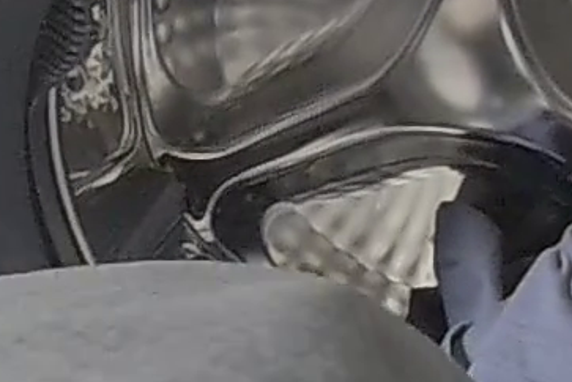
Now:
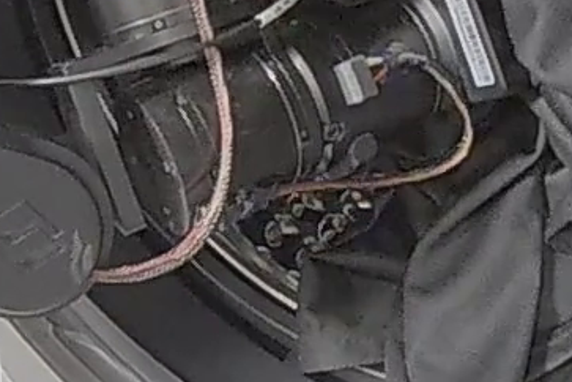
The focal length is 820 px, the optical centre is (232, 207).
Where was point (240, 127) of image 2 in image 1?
moved
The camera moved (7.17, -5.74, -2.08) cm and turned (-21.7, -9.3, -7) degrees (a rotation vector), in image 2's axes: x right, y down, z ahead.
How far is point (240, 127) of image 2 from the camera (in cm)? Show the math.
Same point in image 1: it moved, so can't triangulate
Depth by eye ≈ 25.8 cm
